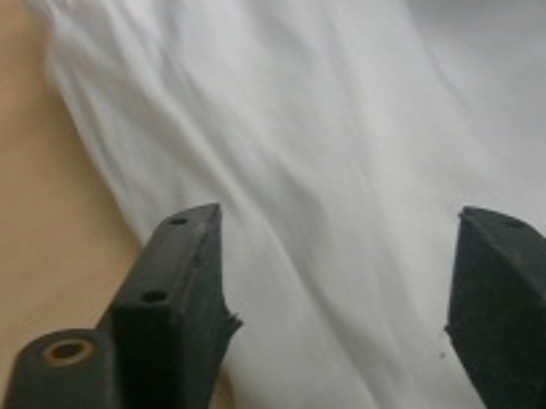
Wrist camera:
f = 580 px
measured distance the surface at column 290, row 105 to the surface at column 73, row 22: 4.0 inches
measured distance the surface at column 41, row 110 to the surface at column 450, row 263: 6.4 inches
measured distance the surface at column 298, row 84 to the surface at column 501, row 290: 6.5 inches
the surface at column 501, row 290 distance from viewpoint: 3.3 inches
the surface at column 469, row 17 depth (from camera): 10.5 inches
the surface at column 73, row 22 depth: 9.9 inches
the surface at column 298, row 84 camera distance: 9.2 inches
